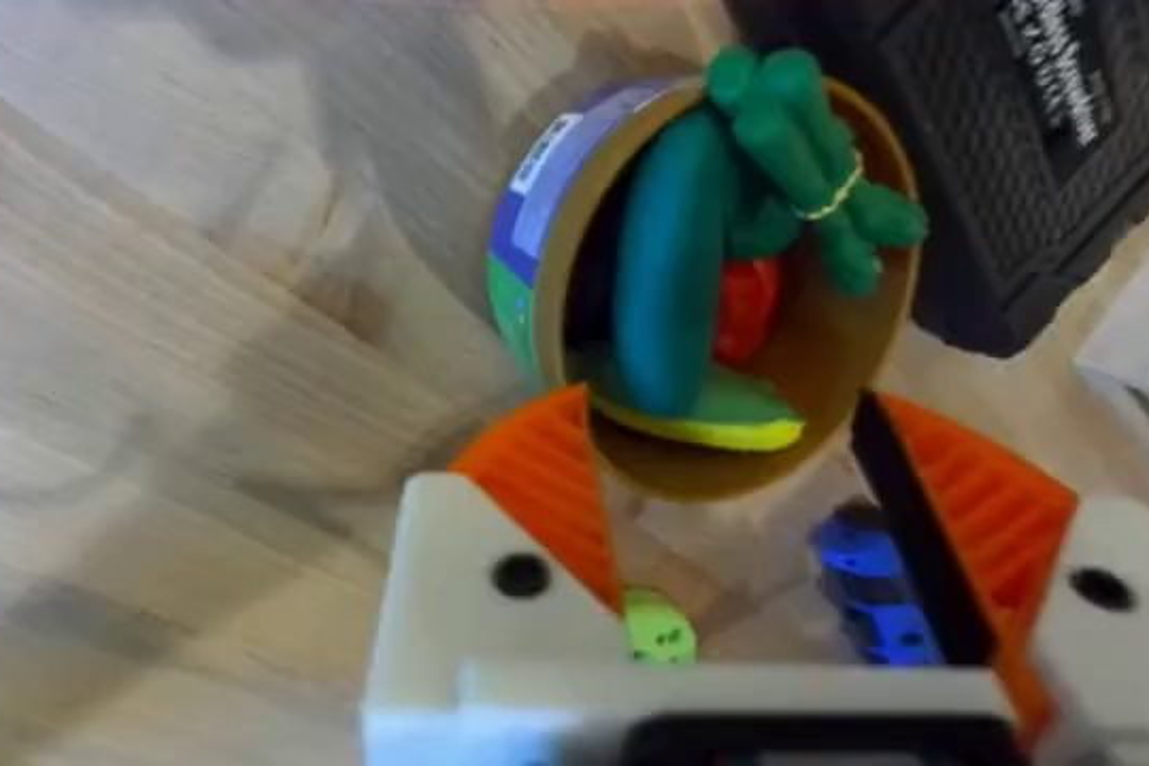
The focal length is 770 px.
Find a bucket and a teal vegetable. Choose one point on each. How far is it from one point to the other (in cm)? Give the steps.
Bucket: pixel (545, 247), depth ~ 22.4 cm
Teal vegetable: pixel (669, 256), depth ~ 21.9 cm
Gap across the image ~ 3.5 cm
Depth gap = 22.4 - 21.9 = 0.5 cm
Distance = sqrt(gap across the image**2 + depth gap**2) = sqrt(3.5**2 + 0.5**2) = 3.5 cm
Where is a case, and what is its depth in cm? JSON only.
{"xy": [1018, 128], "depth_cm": 31.2}
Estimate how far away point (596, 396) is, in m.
0.27
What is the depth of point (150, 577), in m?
0.30
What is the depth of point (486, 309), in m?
0.31
